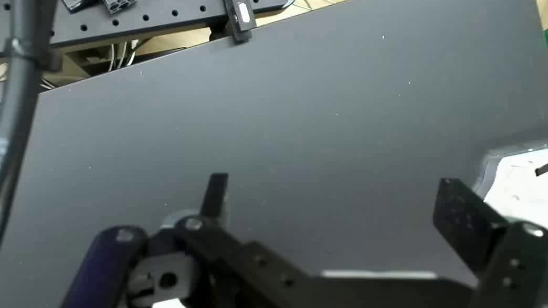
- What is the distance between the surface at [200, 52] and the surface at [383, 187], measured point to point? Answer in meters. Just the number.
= 0.278
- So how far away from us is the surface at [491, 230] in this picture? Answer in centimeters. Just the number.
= 12.7
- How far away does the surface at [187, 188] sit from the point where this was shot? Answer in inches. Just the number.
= 16.4
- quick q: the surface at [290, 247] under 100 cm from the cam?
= Yes
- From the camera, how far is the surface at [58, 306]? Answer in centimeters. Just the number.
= 38.3
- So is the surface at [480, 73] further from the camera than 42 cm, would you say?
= Yes
